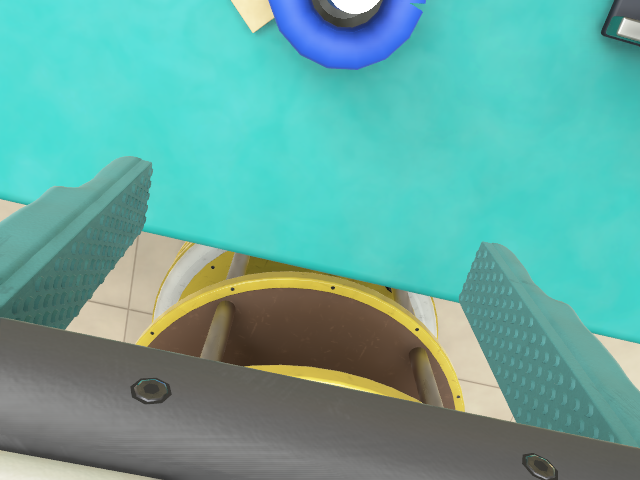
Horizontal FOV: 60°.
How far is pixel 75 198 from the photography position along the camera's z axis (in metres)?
0.134

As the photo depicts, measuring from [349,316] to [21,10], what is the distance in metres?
0.578

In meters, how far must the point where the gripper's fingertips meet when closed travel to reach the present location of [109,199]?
0.069

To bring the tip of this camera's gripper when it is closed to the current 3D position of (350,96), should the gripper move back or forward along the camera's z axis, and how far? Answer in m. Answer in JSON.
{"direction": "forward", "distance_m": 0.205}

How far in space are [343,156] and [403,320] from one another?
0.466 m

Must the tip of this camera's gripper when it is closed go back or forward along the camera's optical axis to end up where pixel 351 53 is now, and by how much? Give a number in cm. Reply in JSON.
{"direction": "forward", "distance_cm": 13.0}

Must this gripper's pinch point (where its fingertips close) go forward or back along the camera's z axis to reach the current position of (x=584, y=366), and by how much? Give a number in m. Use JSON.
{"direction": "back", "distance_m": 0.063}

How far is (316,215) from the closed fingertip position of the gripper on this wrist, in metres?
0.241

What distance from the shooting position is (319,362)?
851 millimetres

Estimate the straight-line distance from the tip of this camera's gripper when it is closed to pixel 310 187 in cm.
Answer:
23.4

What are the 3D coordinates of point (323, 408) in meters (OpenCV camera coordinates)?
(0.000, 0.022, 0.071)

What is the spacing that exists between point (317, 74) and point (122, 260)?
1.008 m

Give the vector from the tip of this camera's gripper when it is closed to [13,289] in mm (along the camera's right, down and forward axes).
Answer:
(-52, 11, -89)

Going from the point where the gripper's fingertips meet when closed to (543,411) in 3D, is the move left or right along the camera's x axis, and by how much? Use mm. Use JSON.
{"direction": "right", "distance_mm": 53}

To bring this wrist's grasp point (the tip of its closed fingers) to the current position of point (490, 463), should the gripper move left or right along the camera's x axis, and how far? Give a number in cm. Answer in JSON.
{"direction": "right", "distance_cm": 2.4}

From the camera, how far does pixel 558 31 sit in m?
0.374

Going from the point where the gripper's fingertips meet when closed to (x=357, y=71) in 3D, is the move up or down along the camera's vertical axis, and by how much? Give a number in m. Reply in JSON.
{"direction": "up", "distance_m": 0.115}

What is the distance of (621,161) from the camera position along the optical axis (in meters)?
0.410

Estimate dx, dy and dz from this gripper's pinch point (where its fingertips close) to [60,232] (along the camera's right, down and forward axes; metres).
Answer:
(-0.054, 0.000, -0.067)

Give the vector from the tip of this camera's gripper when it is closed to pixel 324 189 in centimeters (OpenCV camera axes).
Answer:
(0.6, -3.6, 23.2)
